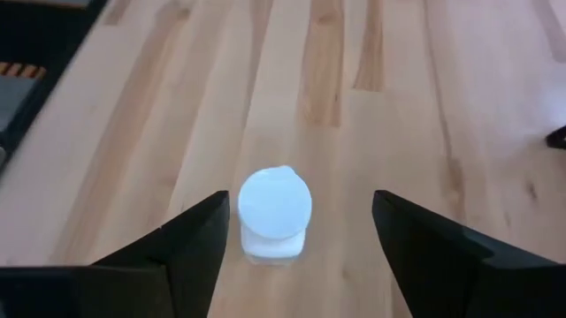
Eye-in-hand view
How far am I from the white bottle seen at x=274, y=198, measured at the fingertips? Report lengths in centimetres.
4.3

